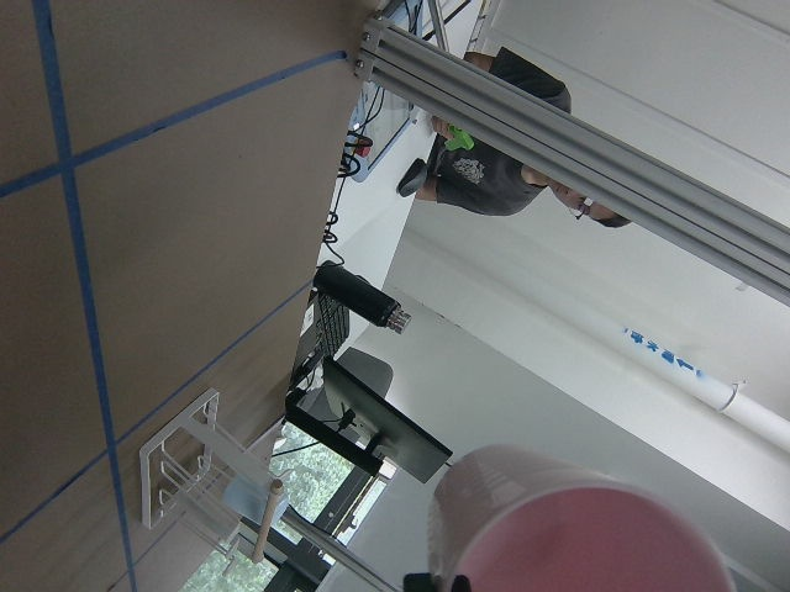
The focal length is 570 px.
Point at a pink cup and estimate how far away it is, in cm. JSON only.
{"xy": [522, 521], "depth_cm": 22.5}
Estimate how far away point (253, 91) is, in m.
0.528
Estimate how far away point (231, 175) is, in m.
0.573
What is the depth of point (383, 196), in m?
1.351
